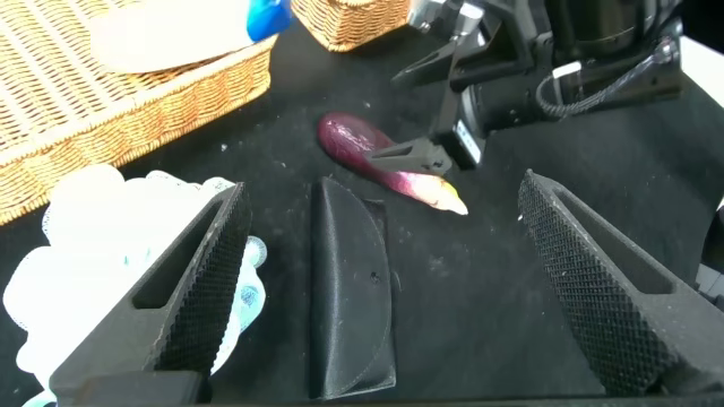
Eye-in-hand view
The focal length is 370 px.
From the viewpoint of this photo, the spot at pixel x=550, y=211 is 10.4 centimeters away.
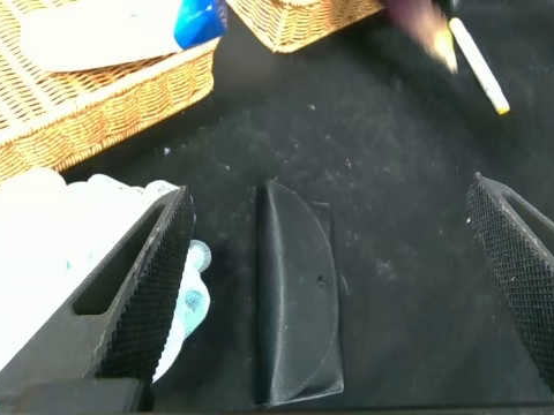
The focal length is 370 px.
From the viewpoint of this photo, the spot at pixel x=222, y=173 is 35.0 centimeters away.
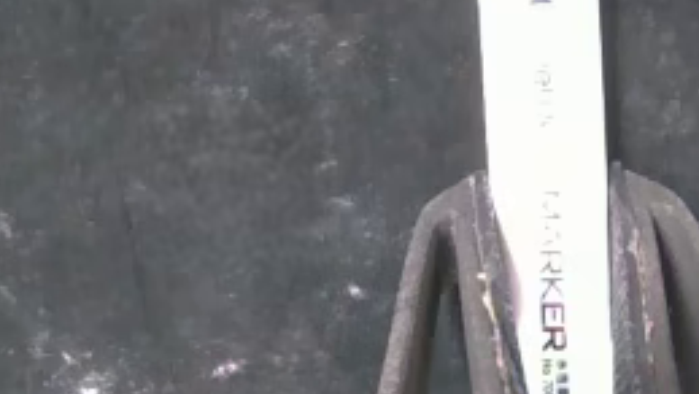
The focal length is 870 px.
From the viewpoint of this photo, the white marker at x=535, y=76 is 11.3 centimeters away.
